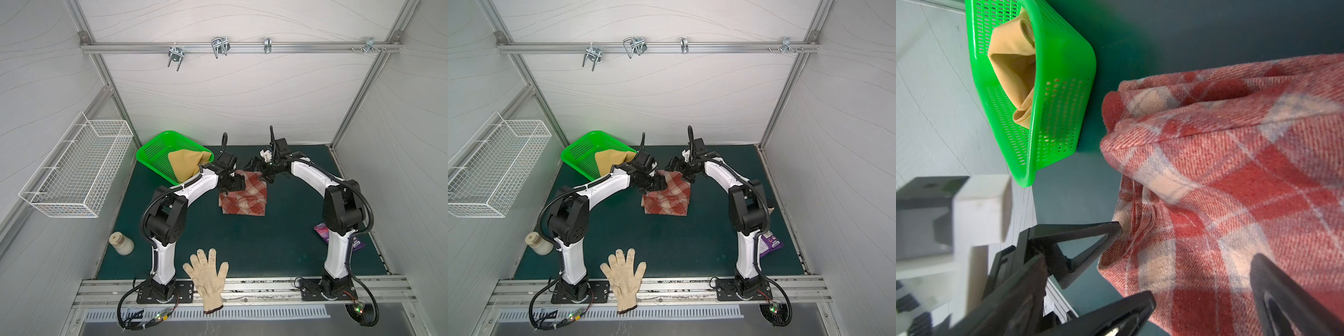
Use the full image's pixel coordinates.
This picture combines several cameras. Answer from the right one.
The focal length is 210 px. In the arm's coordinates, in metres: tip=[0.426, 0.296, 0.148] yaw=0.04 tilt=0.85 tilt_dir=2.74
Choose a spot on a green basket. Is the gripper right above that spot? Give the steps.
Green basket: pixel (1064, 76)
Where the gripper would land: (1219, 214)
Gap right in the picture ≈ -0.206 m
Gap up in the picture ≈ 0.113 m
Picture right, in the arm's axes = (cos(yaw), sin(yaw)) = (cos(0.04), sin(0.04)) = (0.999, 0.040)
Picture up, in the arm's axes = (-sin(yaw), cos(yaw)) = (-0.040, 0.999)
Move = gap right × picture right + gap up × picture up = -0.206 × (0.999, 0.040) + 0.113 × (-0.040, 0.999) = (-0.210, 0.105) m
Goal = tip + move = (0.426, 0.296) + (-0.210, 0.105) = (0.216, 0.401) m
Length of the move = √((-0.210)² + 0.105²) = 0.235 m
Lined up (within 0.02 m)? 0.235 ≥ 0.02, so no
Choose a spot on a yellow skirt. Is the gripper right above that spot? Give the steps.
Yellow skirt: pixel (1011, 66)
Where the gripper would land: (1219, 214)
Gap right in the picture ≈ -0.244 m
Gap up in the picture ≈ 0.123 m
Picture right, in the arm's axes = (cos(yaw), sin(yaw)) = (cos(0.04), sin(0.04)) = (0.999, 0.040)
Picture up, in the arm's axes = (-sin(yaw), cos(yaw)) = (-0.040, 0.999)
Move = gap right × picture right + gap up × picture up = -0.244 × (0.999, 0.040) + 0.123 × (-0.040, 0.999) = (-0.249, 0.113) m
Goal = tip + move = (0.426, 0.296) + (-0.249, 0.113) = (0.177, 0.409) m
Length of the move = √((-0.249)² + 0.113²) = 0.273 m
Lined up (within 0.02 m)? 0.273 ≥ 0.02, so no
